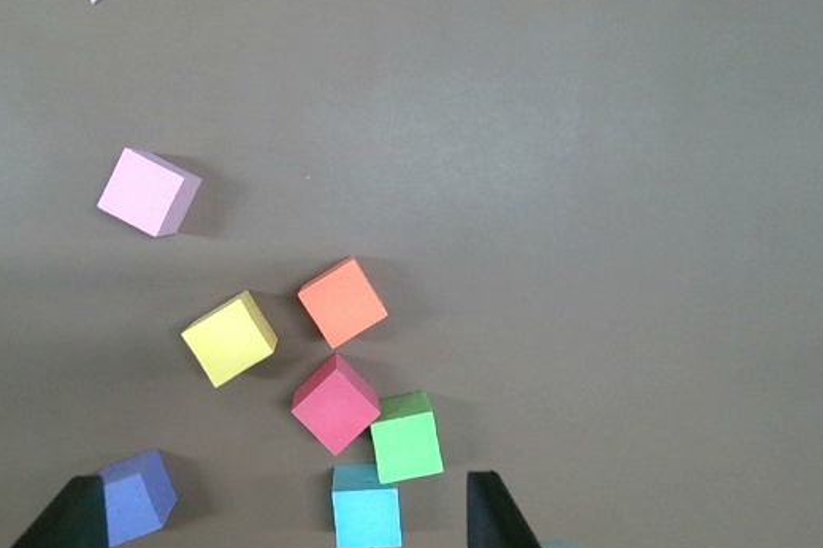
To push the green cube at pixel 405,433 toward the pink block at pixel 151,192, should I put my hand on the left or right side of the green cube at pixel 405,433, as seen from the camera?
right
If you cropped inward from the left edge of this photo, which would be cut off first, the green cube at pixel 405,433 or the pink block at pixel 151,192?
the pink block
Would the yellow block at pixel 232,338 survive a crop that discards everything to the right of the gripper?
yes
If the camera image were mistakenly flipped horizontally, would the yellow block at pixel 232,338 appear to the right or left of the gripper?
right
